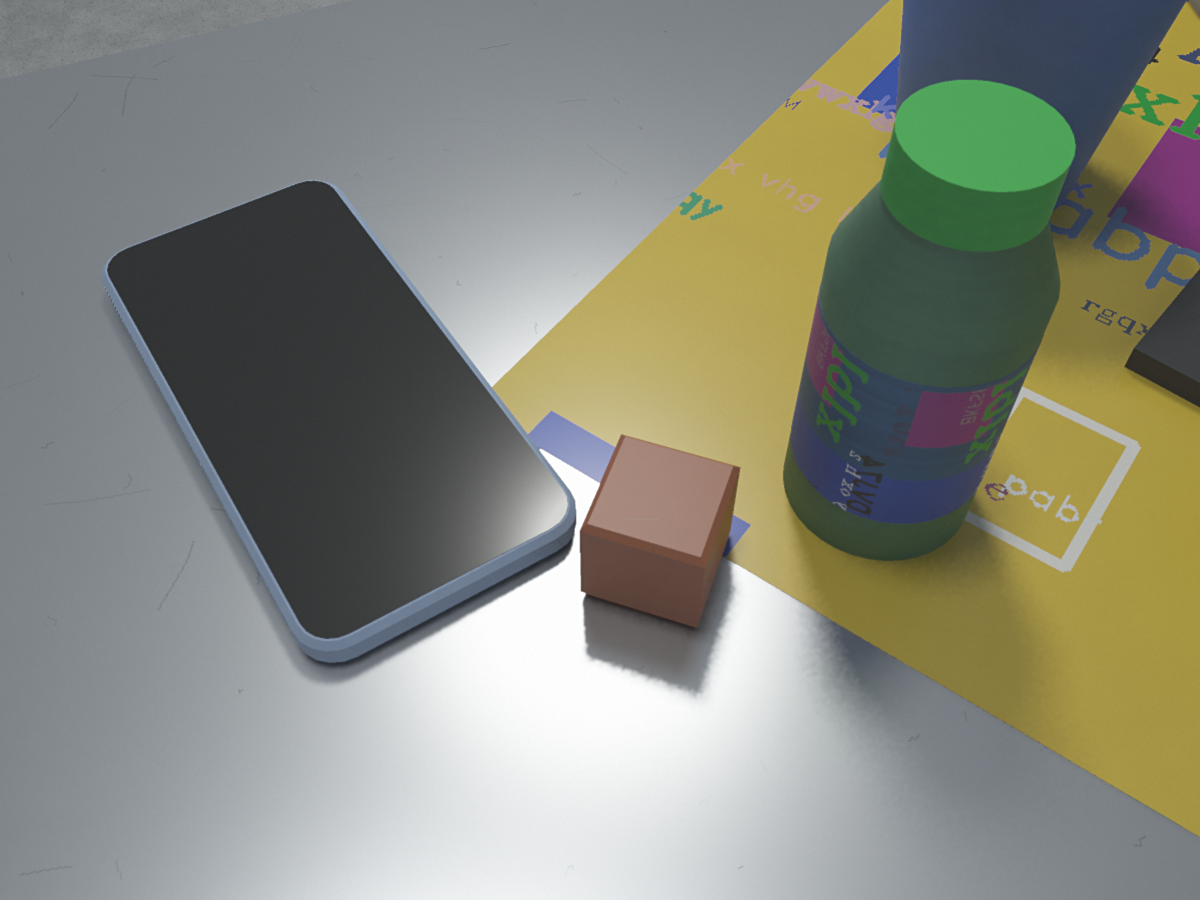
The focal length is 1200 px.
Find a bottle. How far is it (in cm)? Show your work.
Location: (928, 320)
Endpoints: (822, 275), (1032, 361)
Size in pixels = sqrt((1032 - 822)^2 + (361 - 275)^2) = 227 px
Real size: about 4.2 cm
Depth = focal length * real size / size in pixels = 1200 * 4.2 / 227 = 22.2 cm
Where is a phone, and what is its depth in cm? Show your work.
Location: (336, 418)
Endpoints: (205, 473), (454, 338)
Size in pixels = sqrt((454 - 205)^2 + (473 - 338)^2) = 283 px
Real size: about 6.8 cm
Depth = focal length * real size / size in pixels = 1200 * 6.8 / 283 = 28.8 cm
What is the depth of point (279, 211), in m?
0.328
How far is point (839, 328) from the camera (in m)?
0.227
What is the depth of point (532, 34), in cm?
39.3
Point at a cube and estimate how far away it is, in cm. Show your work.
Location: (657, 529)
Endpoints: (631, 607), (679, 450)
Size in pixels = sqrt((679 - 631)^2 + (607 - 450)^2) = 164 px
Real size: about 3.5 cm
Depth = focal length * real size / size in pixels = 1200 * 3.5 / 164 = 25.6 cm
